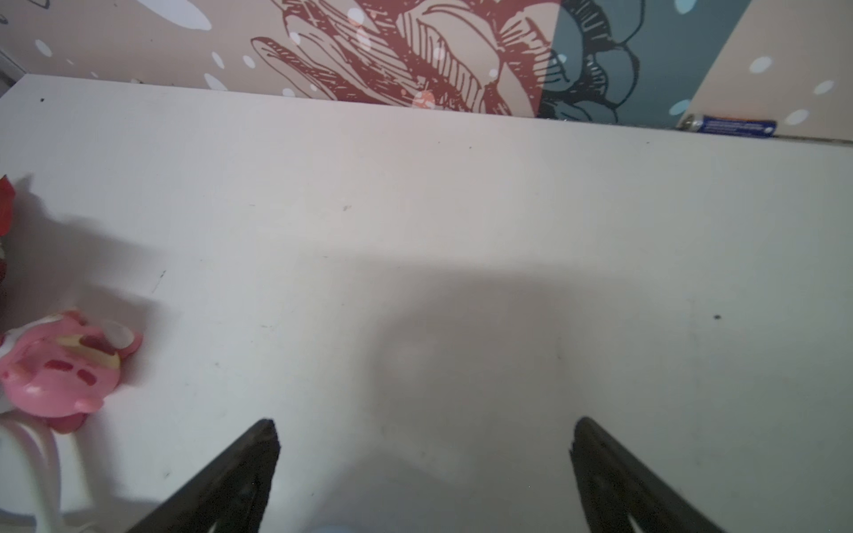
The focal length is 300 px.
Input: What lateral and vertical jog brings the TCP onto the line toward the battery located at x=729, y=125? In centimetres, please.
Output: 18.8 to the right, then 7.5 up
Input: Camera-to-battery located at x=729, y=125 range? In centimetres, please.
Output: 18.2
